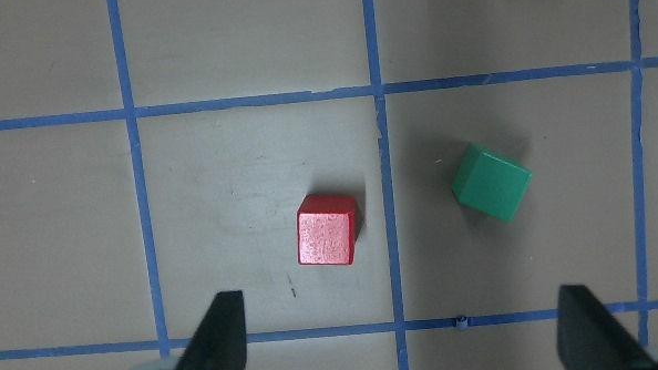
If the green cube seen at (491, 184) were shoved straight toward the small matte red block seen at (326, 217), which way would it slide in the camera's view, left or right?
left
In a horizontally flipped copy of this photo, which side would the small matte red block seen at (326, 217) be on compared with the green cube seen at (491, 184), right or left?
right
